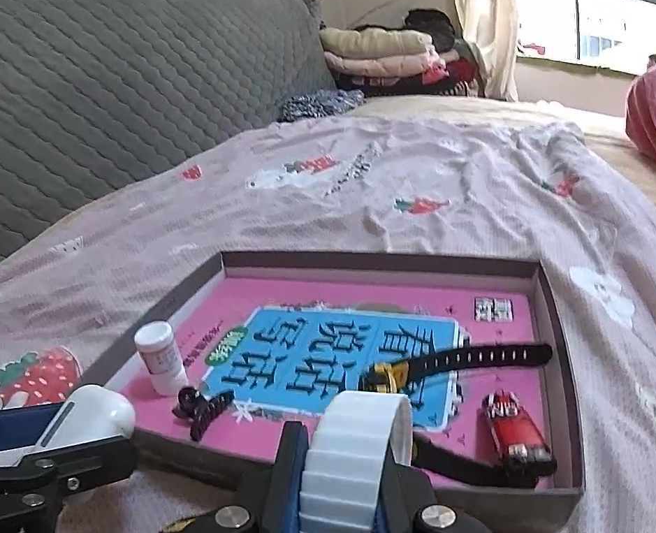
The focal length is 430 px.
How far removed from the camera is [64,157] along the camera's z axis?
728 millimetres

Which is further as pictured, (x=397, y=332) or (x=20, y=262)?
(x=20, y=262)

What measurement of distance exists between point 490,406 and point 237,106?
1.245 m

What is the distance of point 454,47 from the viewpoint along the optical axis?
7.455ft

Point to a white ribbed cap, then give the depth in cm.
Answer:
(352, 471), 8.5 cm

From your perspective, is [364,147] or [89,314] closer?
[89,314]

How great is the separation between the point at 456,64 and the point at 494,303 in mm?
2242

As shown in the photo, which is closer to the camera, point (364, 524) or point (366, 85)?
point (364, 524)

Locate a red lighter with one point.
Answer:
(516, 431)

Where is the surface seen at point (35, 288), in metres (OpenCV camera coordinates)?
(-0.366, 0.016, 0.447)

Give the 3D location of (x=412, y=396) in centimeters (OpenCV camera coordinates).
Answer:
(5.2, 7.9, 25.0)

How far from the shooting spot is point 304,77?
64.75 inches

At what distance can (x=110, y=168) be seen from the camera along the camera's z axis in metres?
0.836

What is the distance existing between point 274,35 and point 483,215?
1324 millimetres

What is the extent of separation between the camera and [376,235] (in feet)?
1.601

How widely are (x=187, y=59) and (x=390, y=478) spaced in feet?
4.022

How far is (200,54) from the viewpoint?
3.617 ft

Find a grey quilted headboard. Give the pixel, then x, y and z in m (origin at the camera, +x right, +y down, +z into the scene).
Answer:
(26, 113), at (-0.573, -0.316, 0.638)

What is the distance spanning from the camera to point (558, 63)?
2359 mm

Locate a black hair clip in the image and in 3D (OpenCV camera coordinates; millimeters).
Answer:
(200, 410), at (-78, 85, 240)

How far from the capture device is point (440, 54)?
2.204 meters
